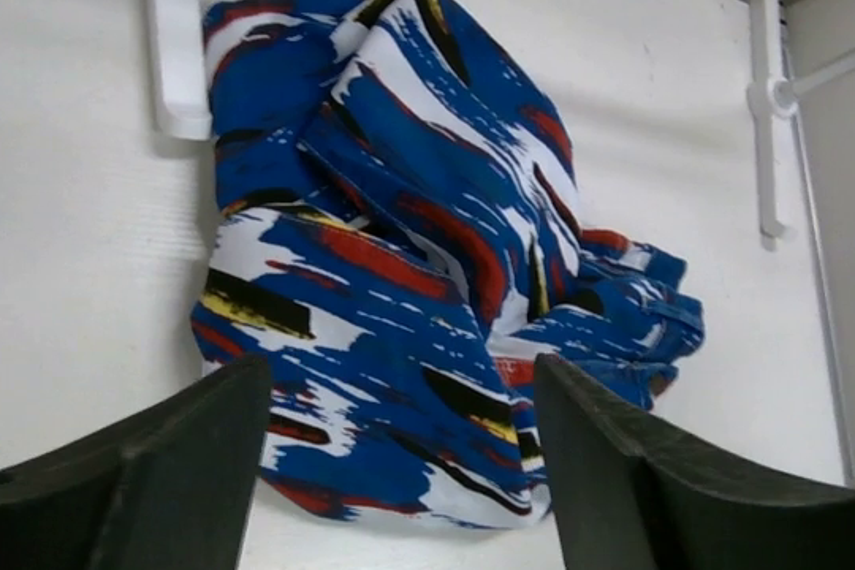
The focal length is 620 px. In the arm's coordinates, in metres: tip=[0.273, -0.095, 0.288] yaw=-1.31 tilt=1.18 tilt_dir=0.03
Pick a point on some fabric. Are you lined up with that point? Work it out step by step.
Fabric: pixel (404, 255)
Where the gripper would land, going straight down: (201, 411)
Error right in the picture: about 0.100 m
Error up in the picture: about 0.093 m
Picture right, in the arm's axes = (cos(yaw), sin(yaw)) = (cos(-1.31), sin(-1.31)) = (0.258, -0.966)
Picture up, in the arm's axes = (-sin(yaw), cos(yaw)) = (0.966, 0.258)
Move = error right * picture right + error up * picture up = 0.100 * (0.258, -0.966) + 0.093 * (0.966, 0.258) = (0.116, -0.073) m
New position = tip + move = (0.273, -0.095) + (0.116, -0.073) = (0.389, -0.168) m
Distance to move = sqrt(0.116^2 + (-0.073)^2) = 0.137 m
Lined up (within 0.02 m)? 0.137 >= 0.02, so no
